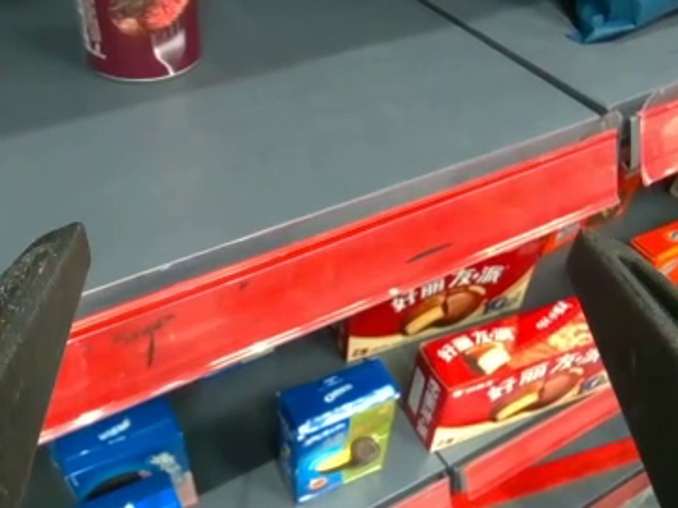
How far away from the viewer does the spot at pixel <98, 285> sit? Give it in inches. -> 8.4 in
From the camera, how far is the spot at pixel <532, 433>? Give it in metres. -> 0.633 m
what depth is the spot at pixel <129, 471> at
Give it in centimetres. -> 45.3 cm
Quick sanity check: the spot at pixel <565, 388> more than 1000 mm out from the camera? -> Nope
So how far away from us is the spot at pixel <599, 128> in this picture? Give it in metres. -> 0.316 m
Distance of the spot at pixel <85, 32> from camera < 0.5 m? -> Yep
